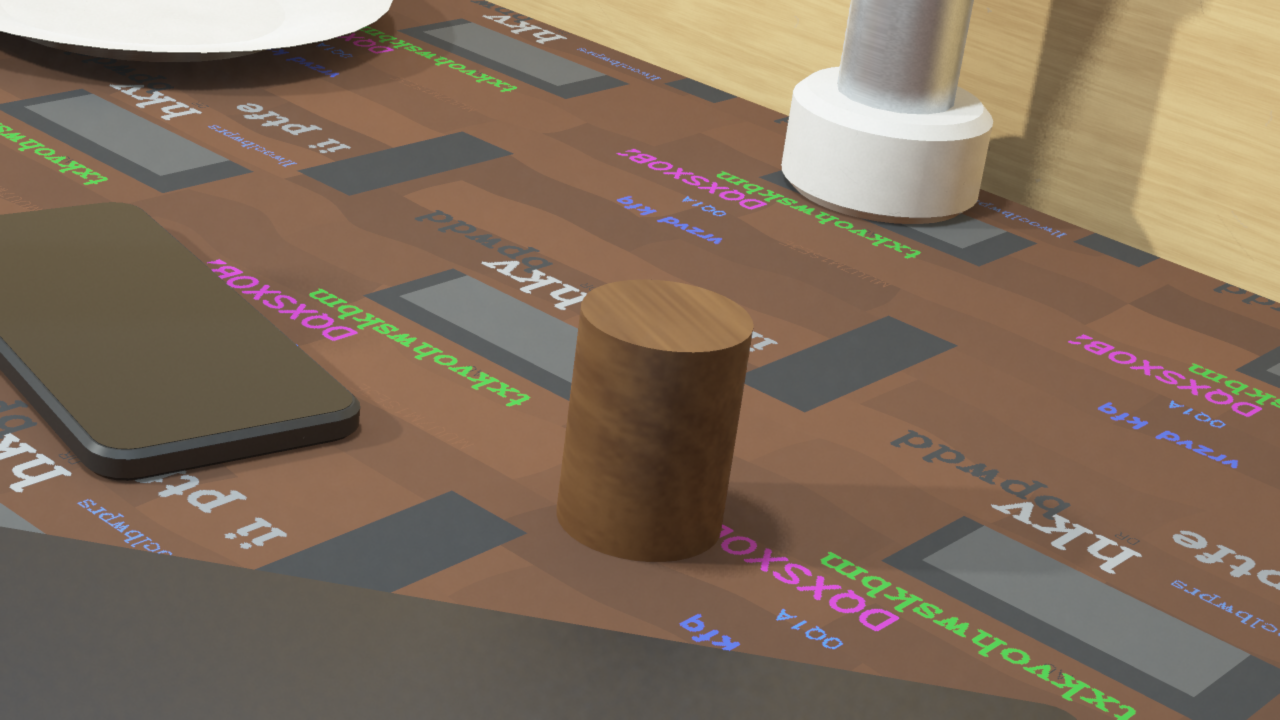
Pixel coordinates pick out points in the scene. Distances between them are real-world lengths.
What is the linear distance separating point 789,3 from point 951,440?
1.004 ft

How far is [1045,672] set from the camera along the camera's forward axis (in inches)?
18.97

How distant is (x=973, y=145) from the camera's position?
723 millimetres

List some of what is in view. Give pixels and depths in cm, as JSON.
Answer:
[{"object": "phone", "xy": [150, 349], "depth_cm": 55.4}]

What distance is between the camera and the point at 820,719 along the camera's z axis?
43.3 cm

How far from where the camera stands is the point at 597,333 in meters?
0.488

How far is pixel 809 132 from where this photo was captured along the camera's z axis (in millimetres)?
726

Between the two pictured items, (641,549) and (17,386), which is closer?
(641,549)

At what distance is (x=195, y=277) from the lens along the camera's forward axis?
598 millimetres

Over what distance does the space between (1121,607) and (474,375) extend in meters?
0.181

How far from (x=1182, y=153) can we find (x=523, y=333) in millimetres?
266

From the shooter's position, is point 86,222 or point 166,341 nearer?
point 166,341

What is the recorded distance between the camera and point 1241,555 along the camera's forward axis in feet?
1.782

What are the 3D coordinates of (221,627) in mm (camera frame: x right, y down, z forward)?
(-84, 54, 436)

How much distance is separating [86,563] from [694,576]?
0.137 meters

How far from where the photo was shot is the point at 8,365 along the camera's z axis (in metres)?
0.543

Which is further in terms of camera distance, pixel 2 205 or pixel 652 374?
pixel 2 205

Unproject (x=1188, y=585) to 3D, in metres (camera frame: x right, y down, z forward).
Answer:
(0.132, 0.054, 0.526)
